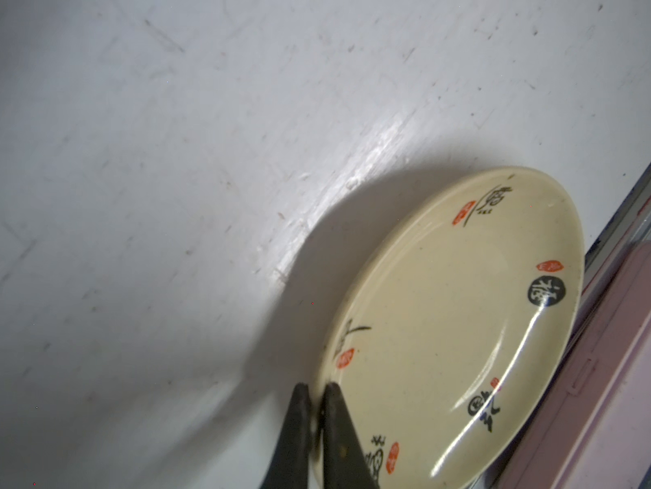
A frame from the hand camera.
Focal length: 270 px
**Question:** Give an estimate of the distance between the surface at (82, 165) and the surface at (616, 442). No need to be exact.
**Answer:** 0.30 meters

**Question:** Which one is farther, camera-wise: the surface at (511, 393) or the surface at (82, 165)?
**Answer:** The surface at (511, 393)

**Question:** The surface at (136, 186): less than 0.2 meters from camera?
**Answer:** Yes

**Question:** For this image, is the camera closer to the surface at (616, 442) or not, when compared with the surface at (129, 99)?
**Answer:** No

**Question:** What depth would a depth sensor at the camera report for the surface at (244, 112)? No need to be exact.
**Answer:** 0.07 meters

**Question:** What is the depth value of the surface at (300, 422)? No need to be exact.
**Answer:** 0.07 meters

**Question:** Using depth, how far is the surface at (136, 186) from the surface at (300, 422)? No need to be exact.
**Answer:** 0.07 meters

